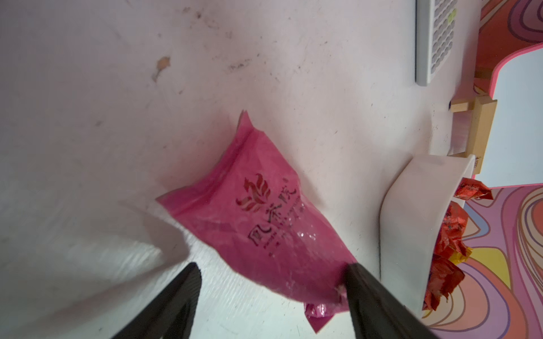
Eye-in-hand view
In this picture, the calculator at <436, 12> is positioned, with respect to the pink sachet at <246, 210>, to the right.
The vertical direction in the picture that takes the pink sachet at <246, 210> to the calculator at <436, 12> is up.
The red tea bag at <472, 188>, when compared with the pink sachet at <246, 210> in the photo, sits on the right.
versus the red tea bag at <472, 188>, the pink sachet at <246, 210> in camera depth: closer
